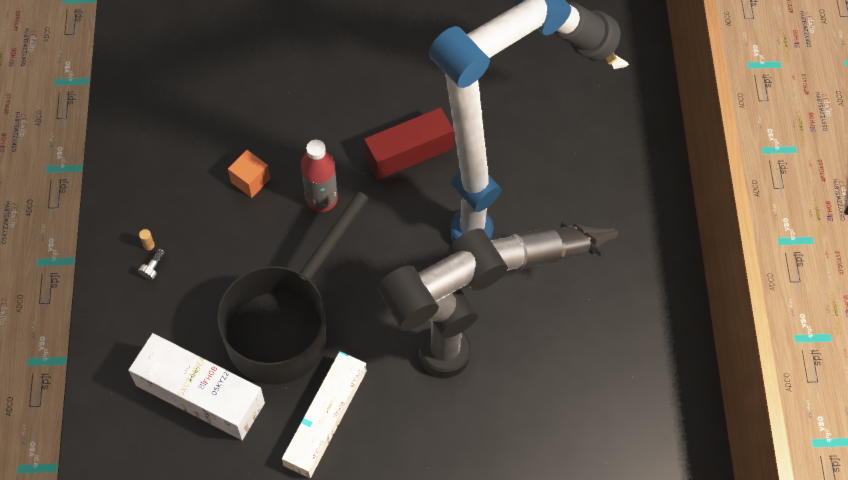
the block seen at (249,173) further than 5 m from cam
Yes or no?
No.
How far back from the lens is the bottle seen at (319,177)?
Approx. 2.25 m.
Can you tell how far the pot seen at (280,314) is from the camera?
Approx. 2.27 m.
what depth is point (179,417) at
Approx. 2.19 m.
